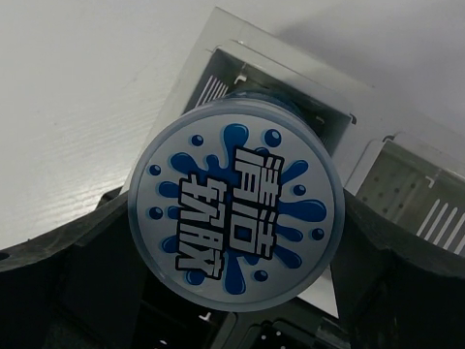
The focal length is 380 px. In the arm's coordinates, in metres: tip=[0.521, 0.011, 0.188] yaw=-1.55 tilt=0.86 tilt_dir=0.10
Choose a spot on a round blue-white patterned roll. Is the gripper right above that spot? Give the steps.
Round blue-white patterned roll: at (236, 205)
Spot straight below the gripper: (239, 190)
Gap right in the picture ≈ 0.004 m
Gap up in the picture ≈ 0.001 m
Picture right, in the arm's axes = (cos(yaw), sin(yaw)) = (cos(-1.55), sin(-1.55)) = (0.021, -1.000)
Picture up, in the arm's axes = (-sin(yaw), cos(yaw)) = (1.000, 0.021)
Move = gap right × picture right + gap up × picture up = 0.004 × (0.021, -1.000) + 0.001 × (1.000, 0.021) = (0.001, -0.004) m
Target = tip + move = (0.521, 0.011) + (0.001, -0.004) = (0.522, 0.007) m
Length of the move = √(0.001² + (-0.004)²) = 0.004 m
Lined up (within 0.02 m)? 0.004 < 0.02, so yes
